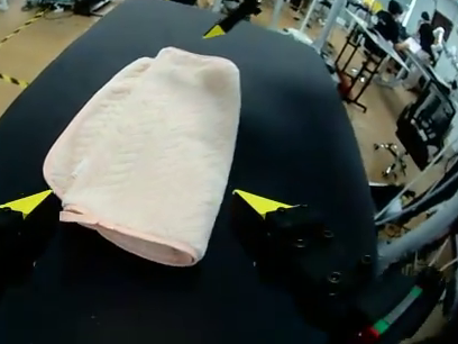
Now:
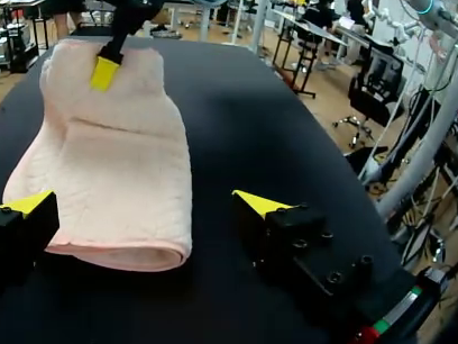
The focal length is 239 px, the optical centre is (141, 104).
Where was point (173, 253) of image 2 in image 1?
[186, 255]
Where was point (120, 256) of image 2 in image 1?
[139, 245]
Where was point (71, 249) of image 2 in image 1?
[97, 227]
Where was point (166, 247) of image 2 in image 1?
[181, 249]
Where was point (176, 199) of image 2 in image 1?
[205, 204]
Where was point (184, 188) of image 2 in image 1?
[216, 194]
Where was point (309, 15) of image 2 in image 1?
[380, 26]
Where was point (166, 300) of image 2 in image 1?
[165, 290]
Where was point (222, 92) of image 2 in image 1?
[280, 95]
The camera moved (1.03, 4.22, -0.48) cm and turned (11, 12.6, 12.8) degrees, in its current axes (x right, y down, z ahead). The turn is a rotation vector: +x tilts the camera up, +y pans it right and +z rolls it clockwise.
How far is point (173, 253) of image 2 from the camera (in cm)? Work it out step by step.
In image 1: (186, 255)
Lens distortion: too large to triangulate
Depth ≈ 18.2 cm
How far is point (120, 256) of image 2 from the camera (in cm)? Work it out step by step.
In image 1: (139, 245)
Lens distortion: too large to triangulate
Depth ≈ 18.6 cm
